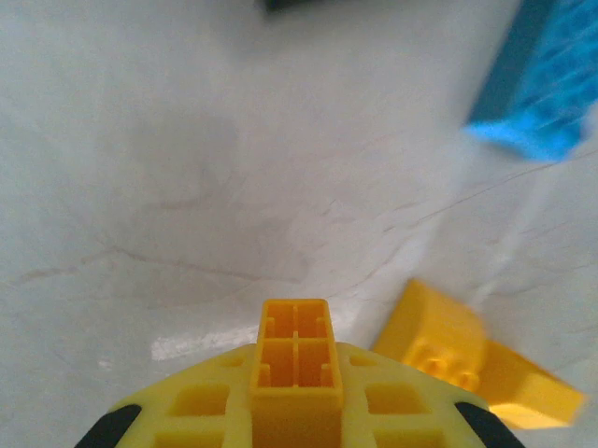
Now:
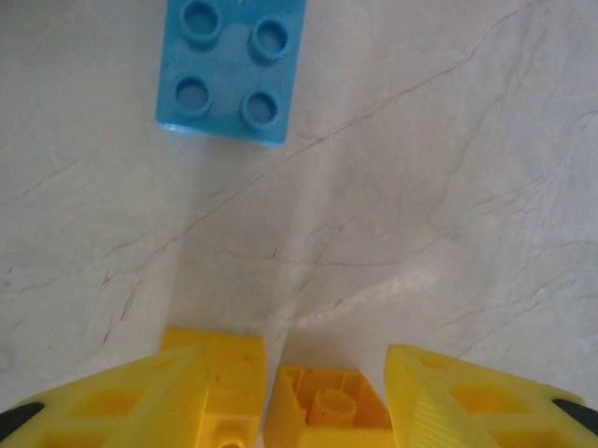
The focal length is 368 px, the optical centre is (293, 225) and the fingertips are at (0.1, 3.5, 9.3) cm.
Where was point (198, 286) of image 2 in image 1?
[443, 250]
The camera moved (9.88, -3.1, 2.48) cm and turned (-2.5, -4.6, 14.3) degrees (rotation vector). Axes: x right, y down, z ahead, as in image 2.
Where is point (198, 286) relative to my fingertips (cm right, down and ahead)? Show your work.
Same point in image 1: (443, 250)
Lens distortion: small
With the camera's turn undone = (443, 250) rotated by (2.5, 4.6, -14.3) degrees = (478, 192)
Parallax in x = 478 − 198 = 280 px
Pixels from centre = 478 − 293 = 185 px
Depth = (focal length × move right − pixels from centre × move ahead) ÷ parallax = (368 × 9.88 − 185 × 2.48) ÷ 280 = (3635.84 − 458.8) ÷ 280 = 3177.04 ÷ 280 = 11.3 cm
Right of the camera = (x − centre x) × depth ÷ focal length = (198 − 293) × 11.3 ÷ 368 = -2.9 cm
Down from the camera = (y − centre y) × depth ÷ focal length = (286 − 225) × 11.3 ÷ 368 = 1.9 cm
Offset = (right, down, depth) − fingertips = (-2.9, 1.9, 11.3) − (0.1, 3.5, 9.3) = (-3.0, -1.6, 2.0) cm
Between the fingers? no
